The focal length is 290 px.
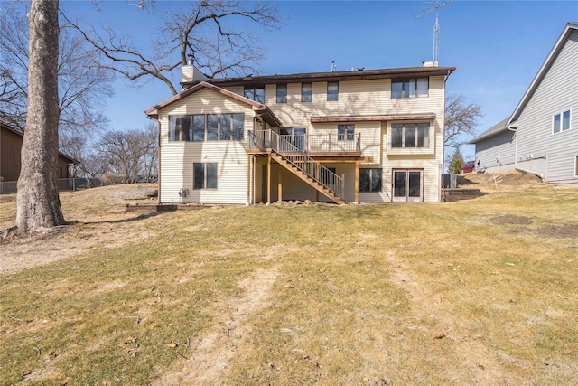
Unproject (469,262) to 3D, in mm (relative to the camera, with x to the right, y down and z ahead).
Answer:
(3908, 1508, 6195)

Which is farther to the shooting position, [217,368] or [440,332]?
[440,332]

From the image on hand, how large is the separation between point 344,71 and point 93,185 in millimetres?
27906

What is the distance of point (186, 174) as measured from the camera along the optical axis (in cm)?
1614

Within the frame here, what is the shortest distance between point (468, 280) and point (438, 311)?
57.6 inches

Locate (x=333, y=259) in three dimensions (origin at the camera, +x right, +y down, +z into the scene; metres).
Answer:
(1.05, 1.58, 6.73)

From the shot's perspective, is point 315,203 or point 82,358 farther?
point 315,203

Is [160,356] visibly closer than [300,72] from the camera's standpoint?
Yes

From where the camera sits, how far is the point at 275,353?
3.34 meters

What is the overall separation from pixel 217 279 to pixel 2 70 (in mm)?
36099

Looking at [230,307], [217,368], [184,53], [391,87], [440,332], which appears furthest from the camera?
[184,53]

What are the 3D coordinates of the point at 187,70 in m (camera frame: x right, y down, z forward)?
(-7.11, -8.54, 20.00)

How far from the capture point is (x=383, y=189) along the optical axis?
17.6 meters

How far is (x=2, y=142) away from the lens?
23.7 metres

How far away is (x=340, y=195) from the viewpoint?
54.7 ft

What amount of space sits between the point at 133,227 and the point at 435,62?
19.7 metres

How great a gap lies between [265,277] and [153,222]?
8.33 metres

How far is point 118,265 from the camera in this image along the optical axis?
6.75 meters

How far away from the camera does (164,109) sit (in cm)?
1625

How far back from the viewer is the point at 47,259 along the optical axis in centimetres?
746

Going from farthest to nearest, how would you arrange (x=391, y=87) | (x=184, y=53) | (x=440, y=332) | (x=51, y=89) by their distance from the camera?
(x=184, y=53), (x=391, y=87), (x=51, y=89), (x=440, y=332)

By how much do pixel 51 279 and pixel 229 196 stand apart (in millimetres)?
10075

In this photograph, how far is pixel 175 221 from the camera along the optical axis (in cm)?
1228
